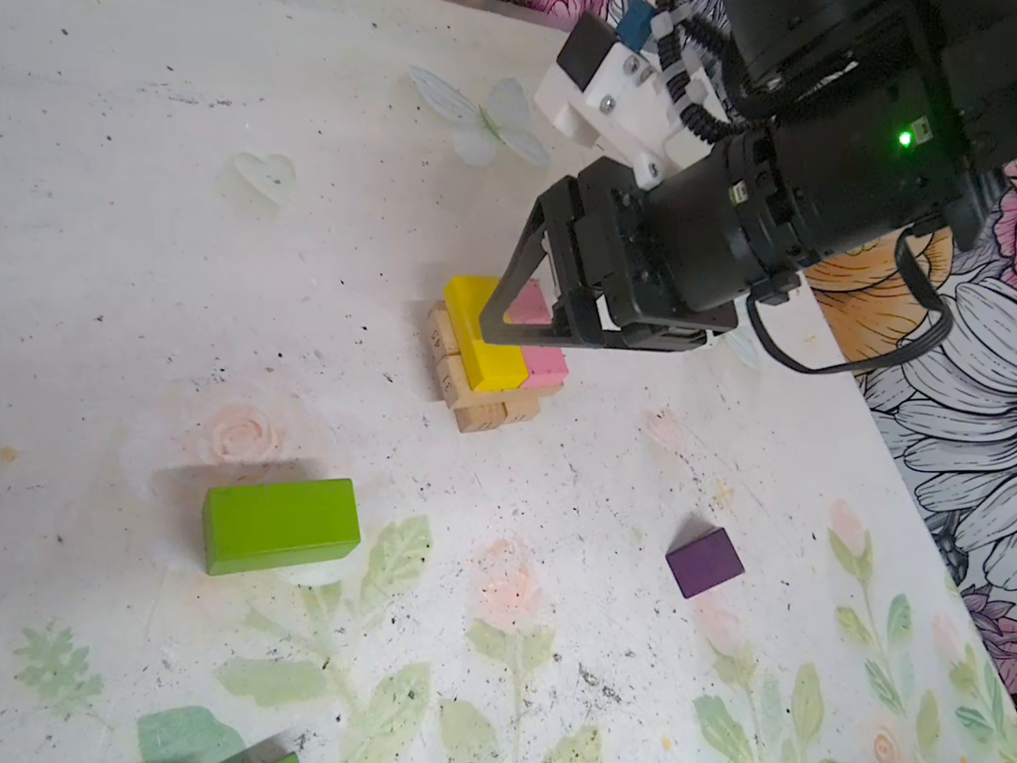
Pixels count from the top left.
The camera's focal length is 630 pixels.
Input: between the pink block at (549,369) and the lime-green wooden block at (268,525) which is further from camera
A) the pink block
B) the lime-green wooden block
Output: A
